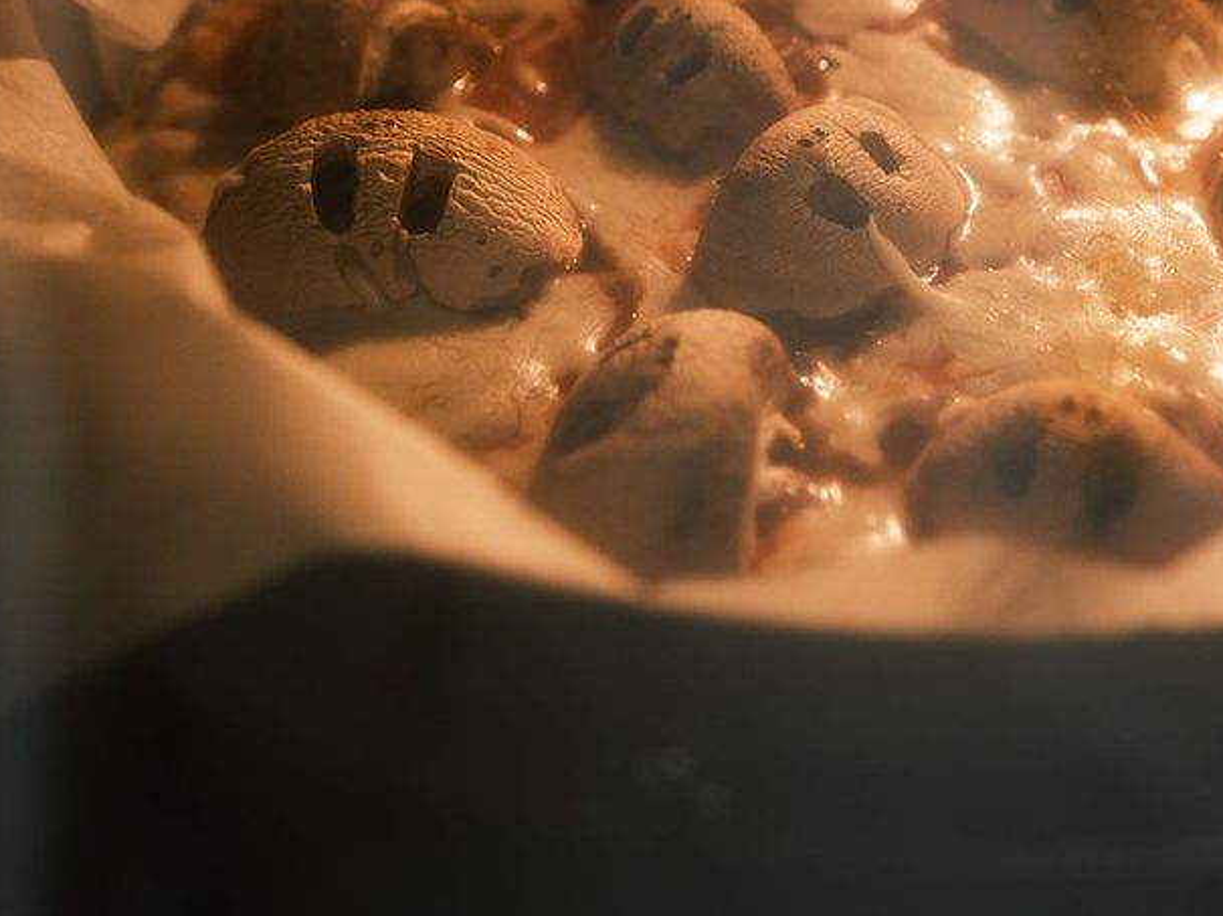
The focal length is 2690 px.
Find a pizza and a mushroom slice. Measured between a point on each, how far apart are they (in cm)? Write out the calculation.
Pizza: pixel (1001, 178), depth ~ 36.9 cm
Mushroom slice: pixel (391, 219), depth ~ 34.0 cm
Offset across the image ~ 7.7 cm
Depth offset = 36.9 - 34.0 = 2.9 cm
Distance = sqrt(offset across the image**2 + depth offset**2) = sqrt(7.7**2 + 2.9**2) = 8.2 cm
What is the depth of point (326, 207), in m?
0.343
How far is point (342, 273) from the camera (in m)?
0.341
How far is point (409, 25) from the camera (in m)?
0.382
